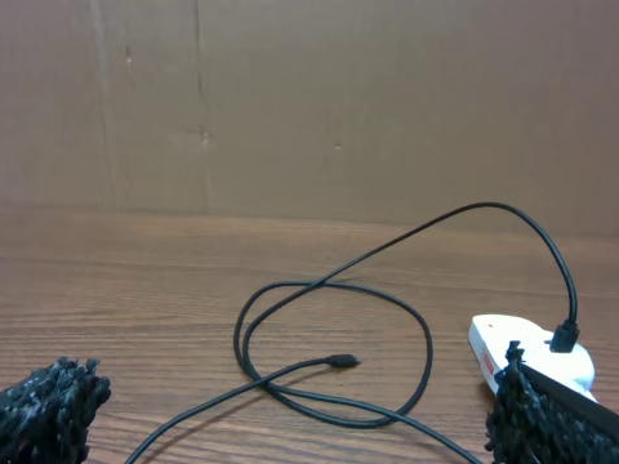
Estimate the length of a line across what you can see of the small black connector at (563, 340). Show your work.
Actual size ≈ 2.4 cm
Edges: (559, 353), (571, 321)
Size in pixels = √((571 − 559)² + (353 − 321)²) = 34 px
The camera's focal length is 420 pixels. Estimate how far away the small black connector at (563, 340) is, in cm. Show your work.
Distance from the camera = focal length × actual size / size in pixels = 420 × 2.4 / 34 = 29.6 cm
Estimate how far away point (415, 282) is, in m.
0.48
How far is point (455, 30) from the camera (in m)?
0.53
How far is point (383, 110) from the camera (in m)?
0.57
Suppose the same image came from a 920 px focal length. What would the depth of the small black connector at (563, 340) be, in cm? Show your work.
Distance from the camera = focal length × actual size / size in pixels = 920 × 2.4 / 34 = 64.9 cm
